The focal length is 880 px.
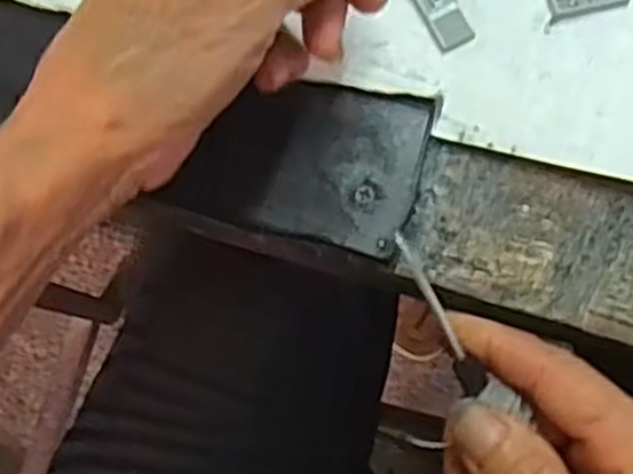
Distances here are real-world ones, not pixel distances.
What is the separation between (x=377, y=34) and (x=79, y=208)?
139 mm

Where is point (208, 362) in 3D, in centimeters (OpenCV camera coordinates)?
(-4.3, 5.1, 36.0)

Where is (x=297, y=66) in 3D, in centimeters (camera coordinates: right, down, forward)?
(-0.6, -5.3, 27.1)

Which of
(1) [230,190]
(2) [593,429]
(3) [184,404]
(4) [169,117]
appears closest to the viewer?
(4) [169,117]

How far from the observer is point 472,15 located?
1.019 feet

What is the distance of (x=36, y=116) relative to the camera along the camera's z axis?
20.5 centimetres

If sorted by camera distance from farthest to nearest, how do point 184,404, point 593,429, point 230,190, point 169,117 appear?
point 184,404 > point 230,190 > point 593,429 > point 169,117

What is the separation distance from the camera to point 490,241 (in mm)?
299

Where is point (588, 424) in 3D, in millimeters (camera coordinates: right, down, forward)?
(74, 51, 237)

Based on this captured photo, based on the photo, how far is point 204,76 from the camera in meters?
0.210

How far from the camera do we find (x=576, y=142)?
11.62 inches

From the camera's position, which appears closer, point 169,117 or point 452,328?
point 169,117

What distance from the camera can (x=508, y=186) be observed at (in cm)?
30.2

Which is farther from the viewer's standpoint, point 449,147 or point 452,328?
point 449,147

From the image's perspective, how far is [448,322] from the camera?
25.9 centimetres

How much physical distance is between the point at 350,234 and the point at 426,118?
0.047 meters

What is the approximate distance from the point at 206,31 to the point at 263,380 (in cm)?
18.9

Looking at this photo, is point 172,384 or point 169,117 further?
point 172,384

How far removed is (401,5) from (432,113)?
1.81 inches

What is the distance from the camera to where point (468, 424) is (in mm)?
242

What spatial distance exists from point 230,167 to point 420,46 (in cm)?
8.2

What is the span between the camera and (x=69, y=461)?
0.373 metres

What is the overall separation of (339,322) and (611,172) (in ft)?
0.448
